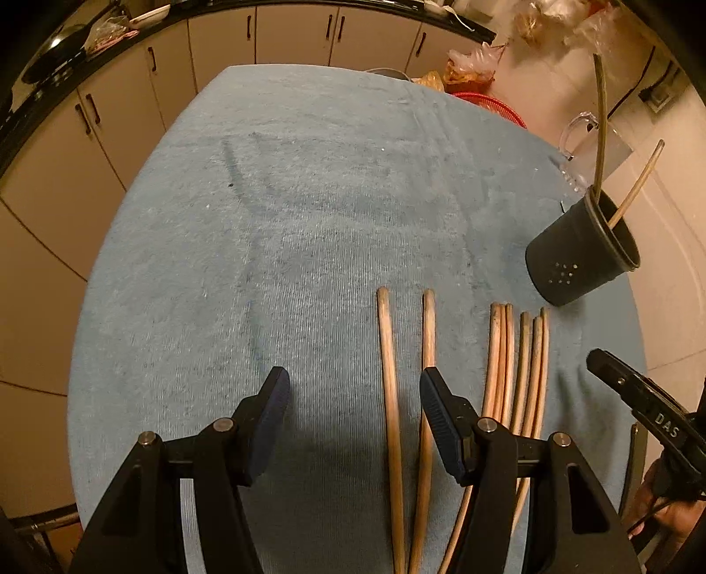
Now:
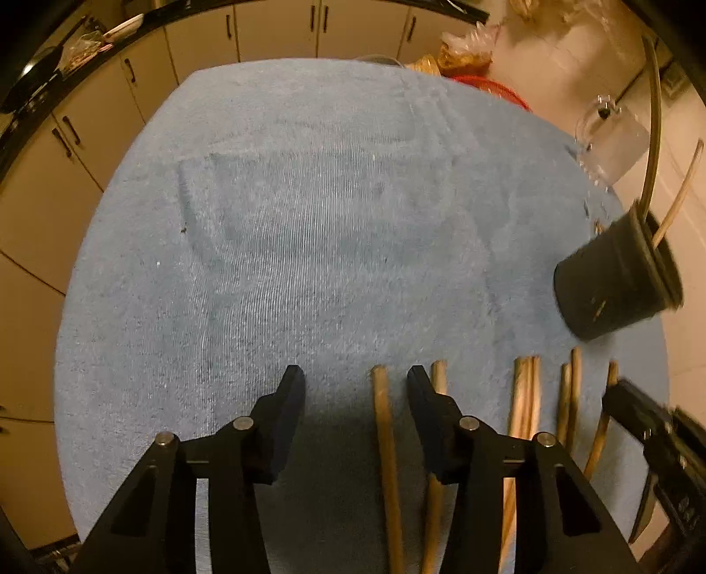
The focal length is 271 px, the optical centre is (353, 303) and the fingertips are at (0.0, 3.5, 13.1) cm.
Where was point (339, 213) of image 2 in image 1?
[356, 184]
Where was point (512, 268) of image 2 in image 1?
[487, 238]
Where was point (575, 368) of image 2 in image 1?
[544, 323]
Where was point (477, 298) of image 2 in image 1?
[458, 252]
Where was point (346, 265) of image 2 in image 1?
[360, 218]
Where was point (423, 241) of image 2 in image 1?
[417, 209]
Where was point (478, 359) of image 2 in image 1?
[460, 296]
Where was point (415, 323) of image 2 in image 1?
[411, 263]
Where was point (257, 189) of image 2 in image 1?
[293, 162]
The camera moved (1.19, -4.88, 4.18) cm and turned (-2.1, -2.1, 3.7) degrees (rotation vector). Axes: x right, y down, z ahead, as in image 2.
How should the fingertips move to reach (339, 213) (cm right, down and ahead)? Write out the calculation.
In image 1: (356, 184)
Lens distortion: too large to triangulate
Estimated depth: about 16.0 cm
Right of the camera: about -0.8 cm
Down from the camera: about -5.5 cm
Offset = (right, down, depth) - fingertips = (-0.8, -5.5, 16.0) - (0.0, 3.5, 13.1) = (-0.8, -9.0, 2.9) cm
If I closed now, would that point be between the fingertips? no
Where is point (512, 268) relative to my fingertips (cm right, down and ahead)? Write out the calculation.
In image 1: (487, 238)
Lens distortion: too large to triangulate
Estimated depth: about 16.7 cm
Right of the camera: about 11.2 cm
Down from the camera: about -2.4 cm
Offset = (right, down, depth) - fingertips = (11.2, -2.4, 16.7) - (0.0, 3.5, 13.1) = (11.2, -5.9, 3.6) cm
If I closed now, would that point be between the fingertips? no
